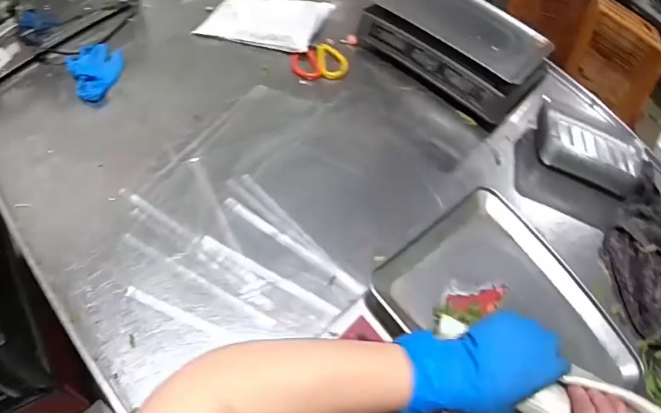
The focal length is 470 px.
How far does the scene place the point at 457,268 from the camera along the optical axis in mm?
538

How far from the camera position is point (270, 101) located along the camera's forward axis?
0.809 meters

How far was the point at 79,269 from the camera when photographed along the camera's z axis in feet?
1.869

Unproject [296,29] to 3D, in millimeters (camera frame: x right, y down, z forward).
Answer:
(-47, -345, 889)

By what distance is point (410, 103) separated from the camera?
85.6 cm

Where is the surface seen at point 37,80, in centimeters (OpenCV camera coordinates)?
(-57.8, -28.4, 81.8)

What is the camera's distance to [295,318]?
58.0 centimetres

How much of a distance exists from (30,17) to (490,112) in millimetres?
898

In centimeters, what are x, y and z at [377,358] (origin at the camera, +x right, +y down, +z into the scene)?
(3.6, 10.2, 31.5)

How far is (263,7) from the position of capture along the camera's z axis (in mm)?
933

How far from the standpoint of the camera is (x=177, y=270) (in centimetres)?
59.0

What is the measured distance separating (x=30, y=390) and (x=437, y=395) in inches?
24.99

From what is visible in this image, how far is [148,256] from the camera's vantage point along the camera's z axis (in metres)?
0.591

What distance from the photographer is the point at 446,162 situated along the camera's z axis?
2.541 feet
